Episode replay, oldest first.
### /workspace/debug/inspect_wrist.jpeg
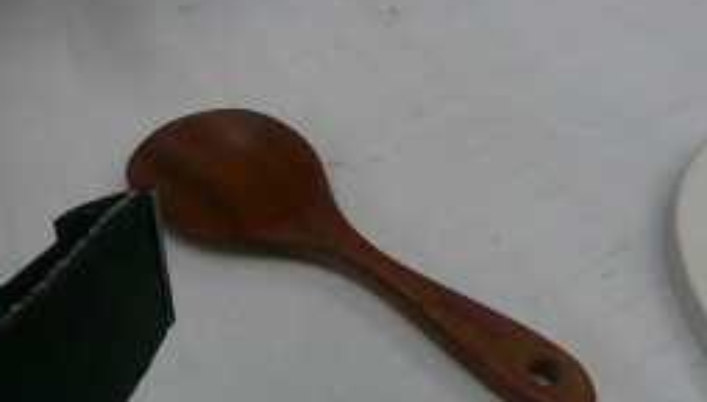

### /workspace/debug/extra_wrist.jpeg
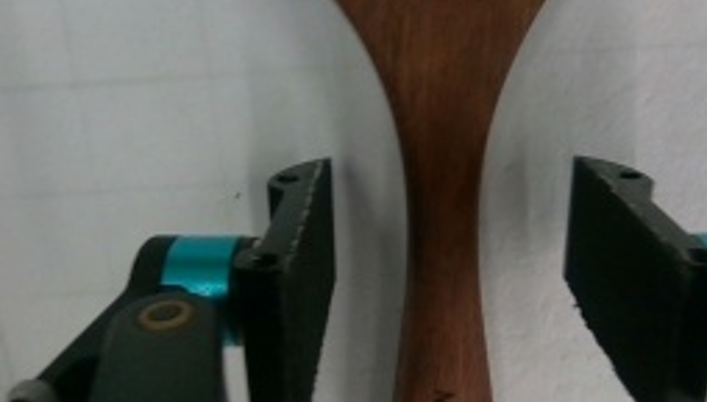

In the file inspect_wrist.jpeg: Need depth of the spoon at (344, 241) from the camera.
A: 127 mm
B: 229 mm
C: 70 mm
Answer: B
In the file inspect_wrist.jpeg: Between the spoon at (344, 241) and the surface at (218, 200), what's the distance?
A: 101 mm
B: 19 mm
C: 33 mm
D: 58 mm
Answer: D
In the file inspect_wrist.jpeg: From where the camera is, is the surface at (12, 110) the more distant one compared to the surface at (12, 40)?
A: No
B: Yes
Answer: A
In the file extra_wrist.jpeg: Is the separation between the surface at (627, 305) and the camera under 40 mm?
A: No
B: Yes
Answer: A
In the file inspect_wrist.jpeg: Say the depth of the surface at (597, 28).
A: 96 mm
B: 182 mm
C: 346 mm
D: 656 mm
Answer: C
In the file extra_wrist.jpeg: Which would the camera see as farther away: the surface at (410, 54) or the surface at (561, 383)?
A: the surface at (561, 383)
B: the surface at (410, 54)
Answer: A
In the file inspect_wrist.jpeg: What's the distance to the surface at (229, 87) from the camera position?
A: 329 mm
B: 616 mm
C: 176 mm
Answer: A
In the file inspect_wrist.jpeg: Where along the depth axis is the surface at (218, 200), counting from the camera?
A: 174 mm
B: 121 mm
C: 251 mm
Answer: C
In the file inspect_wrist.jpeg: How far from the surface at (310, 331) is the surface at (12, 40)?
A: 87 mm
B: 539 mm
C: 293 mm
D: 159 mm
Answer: C
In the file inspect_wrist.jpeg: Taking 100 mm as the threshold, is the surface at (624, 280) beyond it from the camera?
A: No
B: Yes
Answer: B
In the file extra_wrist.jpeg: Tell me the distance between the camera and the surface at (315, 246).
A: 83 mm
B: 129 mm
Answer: A
